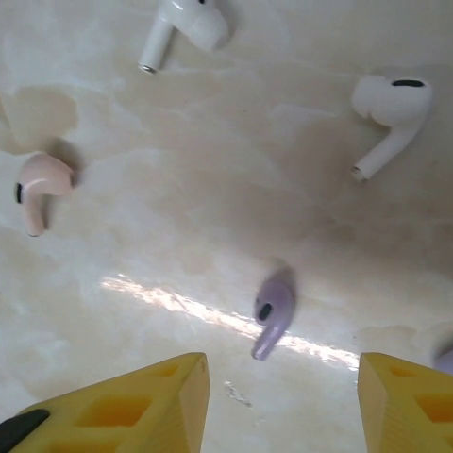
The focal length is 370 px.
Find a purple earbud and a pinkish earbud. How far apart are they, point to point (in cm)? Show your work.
Purple earbud: pixel (273, 311), depth ≈ 13.4 cm
Pinkish earbud: pixel (39, 184), depth ≈ 12.7 cm
Gap across the image ≈ 9.3 cm
Depth gap = 13.4 - 12.7 = 0.7 cm
Straight-line distance = √(gap across the image² + depth gap²) = √(9.3² + 0.7²) = 9.3 cm
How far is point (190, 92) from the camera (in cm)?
12.4
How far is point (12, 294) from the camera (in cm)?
15.2
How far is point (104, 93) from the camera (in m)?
0.128
